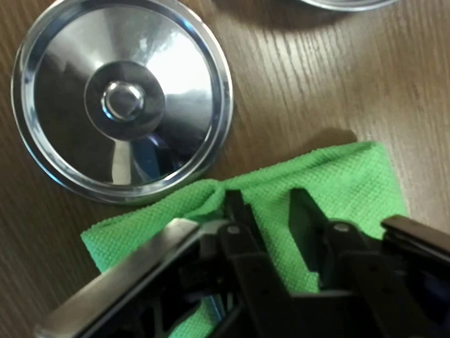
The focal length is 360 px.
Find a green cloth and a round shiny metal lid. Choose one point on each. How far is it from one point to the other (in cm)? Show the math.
Green cloth: at (344, 173), depth ≈ 15.9 cm
Round shiny metal lid: at (122, 102), depth ≈ 16.6 cm
Gap across the image ≈ 10.6 cm
Depth gap = 16.6 - 15.9 = 0.7 cm
Total distance = √(gap across the image² + depth gap²) = √(10.6² + 0.7²) = 10.6 cm
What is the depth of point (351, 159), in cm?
16.0
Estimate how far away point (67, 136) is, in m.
0.168
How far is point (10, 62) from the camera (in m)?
0.162
